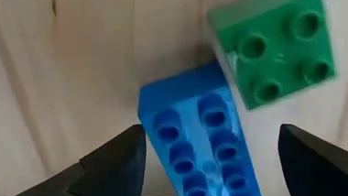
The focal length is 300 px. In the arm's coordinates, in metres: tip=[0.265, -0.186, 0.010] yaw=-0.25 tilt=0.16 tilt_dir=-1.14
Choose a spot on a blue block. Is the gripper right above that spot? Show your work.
Blue block: pixel (201, 154)
Going straight down, the gripper lands at: (212, 137)
Offset right in the picture ≈ -0.004 m
Offset up in the picture ≈ -0.004 m
Picture right, in the arm's axes = (cos(yaw), sin(yaw)) = (cos(-0.25), sin(-0.25)) = (0.969, -0.247)
Picture up, in the arm's axes = (-sin(yaw), cos(yaw)) = (0.247, 0.969)
Move = offset right × picture right + offset up × picture up = -0.004 × (0.969, -0.247) + (-0.004) × (0.247, 0.969) = (-0.005, -0.003) m
New position = tip + move = (0.265, -0.186) + (-0.005, -0.003) = (0.260, -0.189) m
Length of the move = √((-0.005)² + (-0.003)²) = 0.006 m
Lined up (within 0.02 m)? 0.006 < 0.02, so yes
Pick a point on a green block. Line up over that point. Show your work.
Green block: pixel (276, 40)
Going straight down, the gripper lands at: (212, 137)
Offset right in the picture ≈ 0.016 m
Offset up in the picture ≈ 0.039 m
Picture right, in the arm's axes = (cos(yaw), sin(yaw)) = (cos(-0.25), sin(-0.25)) = (0.969, -0.247)
Picture up, in the arm's axes = (-sin(yaw), cos(yaw)) = (0.247, 0.969)
Move = offset right × picture right + offset up × picture up = 0.016 × (0.969, -0.247) + 0.039 × (0.247, 0.969) = (0.025, 0.034) m
New position = tip + move = (0.265, -0.186) + (0.025, 0.034) = (0.290, -0.152) m
Length of the move = √(0.025² + 0.034²) = 0.042 m
Lined up already (within 0.02 m)? 0.042 ≥ 0.02, so no
